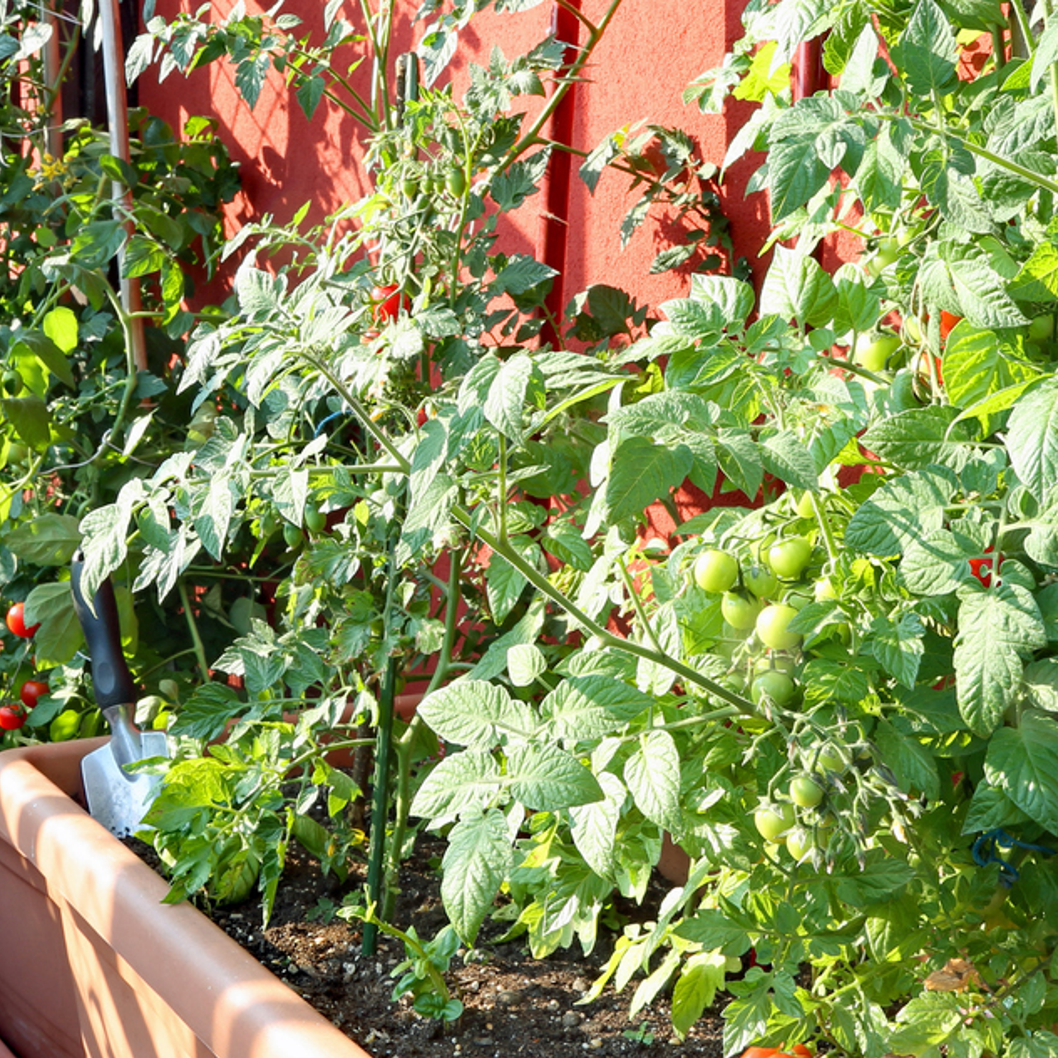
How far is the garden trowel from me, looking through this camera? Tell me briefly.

The distance between the lens and the garden trowel is 2.21 m.

